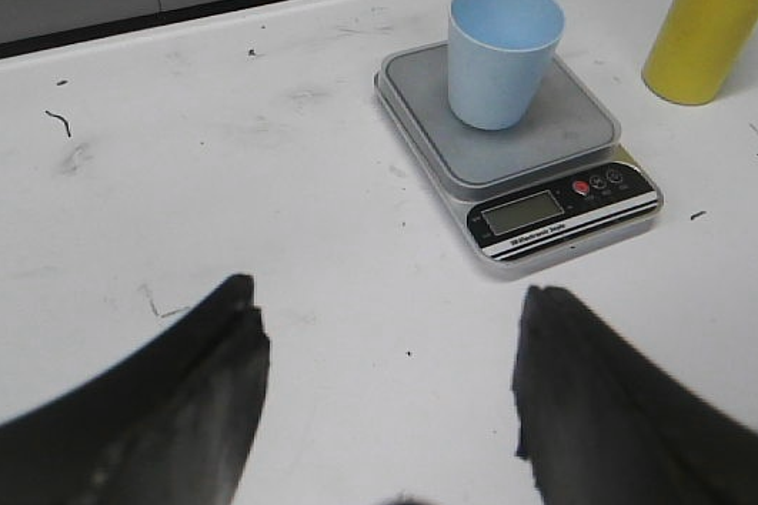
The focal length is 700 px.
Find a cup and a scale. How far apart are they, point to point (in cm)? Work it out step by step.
Cup: pixel (506, 22), depth ≈ 48.3 cm
Scale: pixel (543, 191), depth ≈ 48.2 cm
Difference in the image plane ≈ 12.0 cm
Depth difference = 48.3 - 48.2 = 0.1 cm
Straight-line distance = √(difference in the image plane² + depth difference²) = √(12.0² + 0.1²) = 12.0 cm
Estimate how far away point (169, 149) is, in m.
0.514
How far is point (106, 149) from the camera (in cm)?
51.0
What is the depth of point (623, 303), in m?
0.453
